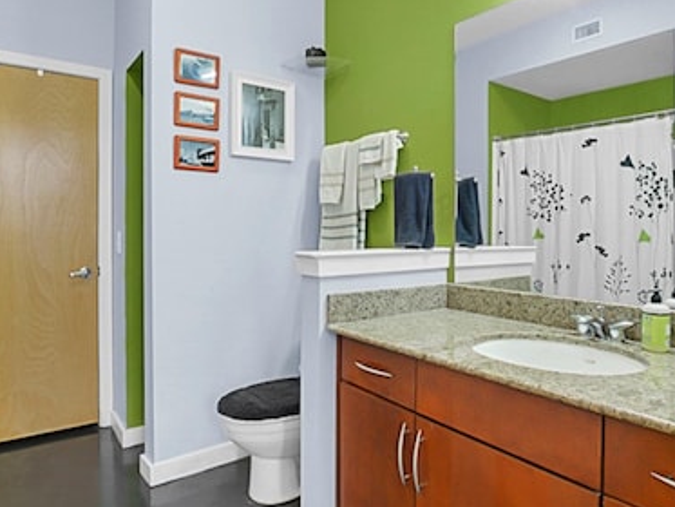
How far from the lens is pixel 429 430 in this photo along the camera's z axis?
1387 millimetres

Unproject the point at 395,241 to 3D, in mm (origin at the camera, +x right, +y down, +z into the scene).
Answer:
(263, -50, 2299)

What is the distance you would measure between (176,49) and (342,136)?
880 mm

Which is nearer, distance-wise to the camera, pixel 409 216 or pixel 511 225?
pixel 511 225

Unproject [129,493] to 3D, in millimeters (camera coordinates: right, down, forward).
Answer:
(-907, 1064, 2422)

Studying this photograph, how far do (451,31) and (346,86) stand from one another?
32.2 inches

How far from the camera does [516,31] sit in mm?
1812

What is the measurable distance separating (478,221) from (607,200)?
0.50 metres

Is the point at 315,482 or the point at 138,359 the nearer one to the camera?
the point at 315,482

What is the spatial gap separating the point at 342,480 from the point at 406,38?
1.82 meters

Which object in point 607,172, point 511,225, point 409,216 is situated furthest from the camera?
point 409,216

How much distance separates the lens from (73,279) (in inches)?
123

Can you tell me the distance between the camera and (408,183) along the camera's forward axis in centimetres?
225

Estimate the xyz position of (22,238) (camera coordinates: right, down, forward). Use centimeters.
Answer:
(-166, -8, 299)

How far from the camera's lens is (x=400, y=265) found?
1.97 m

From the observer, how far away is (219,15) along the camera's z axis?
266cm

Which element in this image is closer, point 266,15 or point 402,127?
point 402,127

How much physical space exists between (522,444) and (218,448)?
1.93 metres

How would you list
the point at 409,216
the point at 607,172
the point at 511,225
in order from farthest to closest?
the point at 409,216, the point at 511,225, the point at 607,172

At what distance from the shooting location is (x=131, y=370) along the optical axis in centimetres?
306

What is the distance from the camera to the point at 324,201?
276cm

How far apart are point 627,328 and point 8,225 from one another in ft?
9.78

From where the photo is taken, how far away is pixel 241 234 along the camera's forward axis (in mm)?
2747
